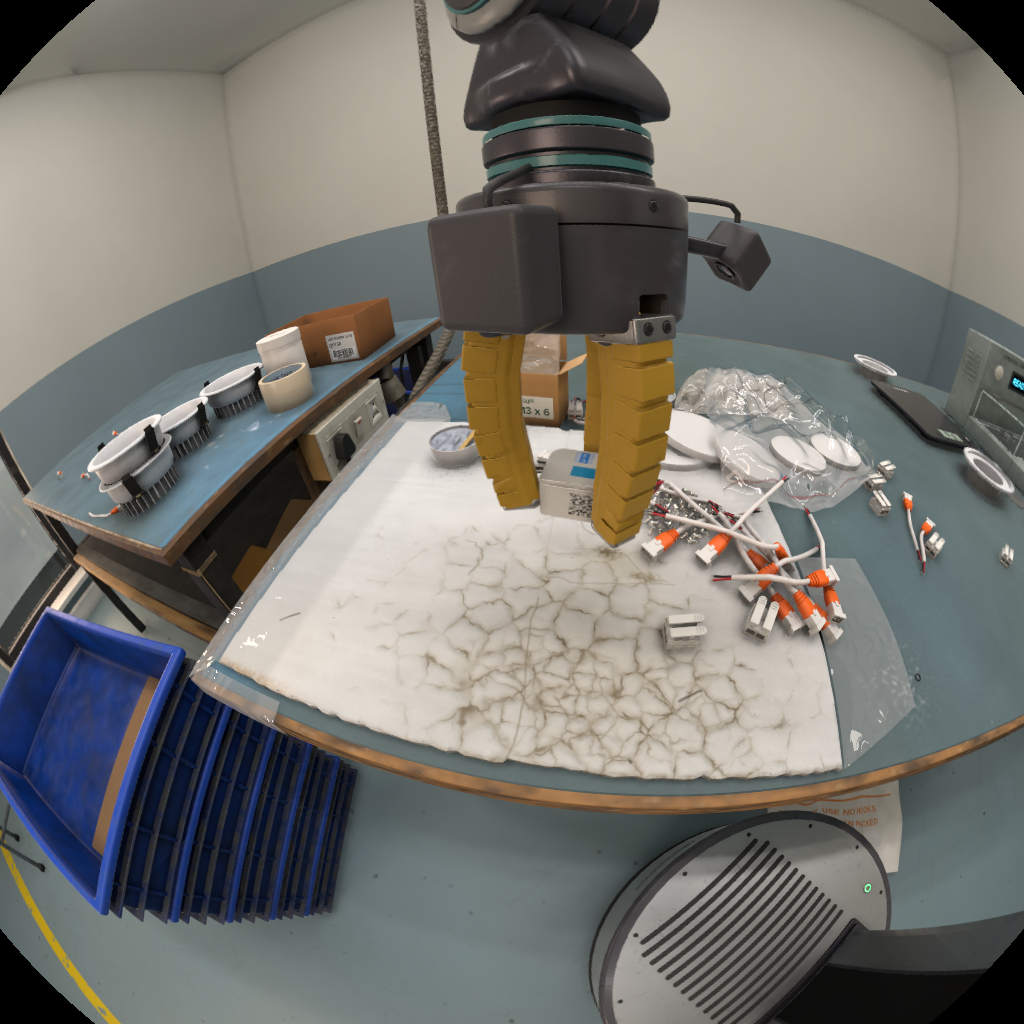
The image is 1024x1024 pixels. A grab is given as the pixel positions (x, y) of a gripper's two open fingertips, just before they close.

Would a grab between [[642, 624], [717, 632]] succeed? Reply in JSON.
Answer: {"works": true}

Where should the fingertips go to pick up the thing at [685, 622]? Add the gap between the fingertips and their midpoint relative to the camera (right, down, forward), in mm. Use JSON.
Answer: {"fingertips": [[678, 610], [682, 665]], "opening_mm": 40, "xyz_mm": [102, 76, 218]}

